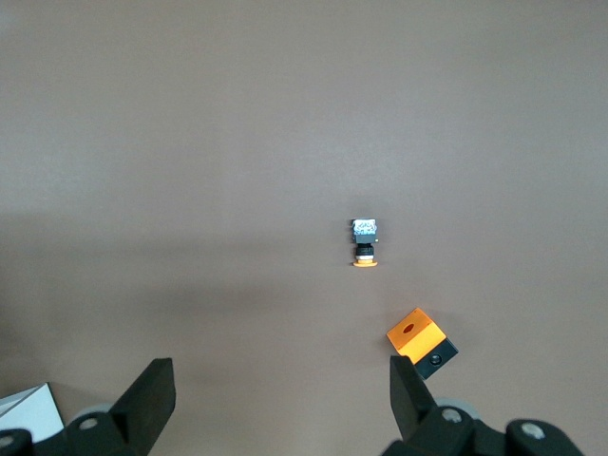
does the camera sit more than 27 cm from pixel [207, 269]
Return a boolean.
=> True
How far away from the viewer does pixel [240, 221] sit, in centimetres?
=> 60.2
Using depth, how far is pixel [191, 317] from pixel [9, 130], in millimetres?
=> 416
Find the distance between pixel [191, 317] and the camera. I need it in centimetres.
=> 61.8
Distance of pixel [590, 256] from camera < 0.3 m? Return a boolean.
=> False
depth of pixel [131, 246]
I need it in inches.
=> 23.7
